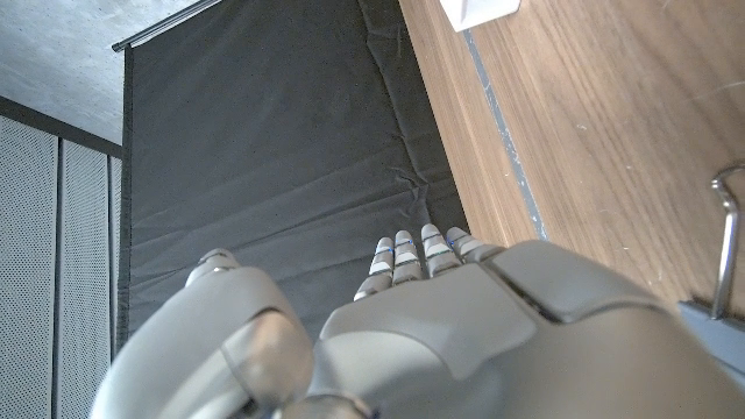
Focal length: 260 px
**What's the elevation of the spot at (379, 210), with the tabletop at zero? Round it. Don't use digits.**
Seventeen centimetres

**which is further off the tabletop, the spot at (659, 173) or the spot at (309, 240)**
The spot at (309, 240)

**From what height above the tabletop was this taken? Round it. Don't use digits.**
Fifteen centimetres

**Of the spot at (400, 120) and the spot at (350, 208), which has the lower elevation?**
The spot at (400, 120)

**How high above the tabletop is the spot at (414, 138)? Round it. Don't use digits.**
Six centimetres

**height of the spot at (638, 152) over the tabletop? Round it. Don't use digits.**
Zero centimetres

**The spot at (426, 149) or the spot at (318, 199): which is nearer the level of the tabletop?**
The spot at (426, 149)

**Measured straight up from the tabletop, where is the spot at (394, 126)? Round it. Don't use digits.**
Nine centimetres

